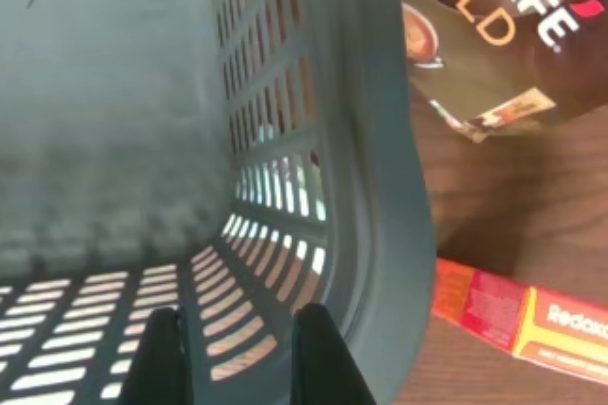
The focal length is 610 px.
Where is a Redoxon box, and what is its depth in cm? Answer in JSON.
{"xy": [550, 328], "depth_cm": 31.4}
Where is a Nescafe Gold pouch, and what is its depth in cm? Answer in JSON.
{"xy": [567, 4], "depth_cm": 31.9}
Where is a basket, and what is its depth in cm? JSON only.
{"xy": [36, 125], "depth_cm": 41.4}
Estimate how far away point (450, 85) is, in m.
0.401
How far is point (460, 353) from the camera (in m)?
0.454
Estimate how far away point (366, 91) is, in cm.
17.8
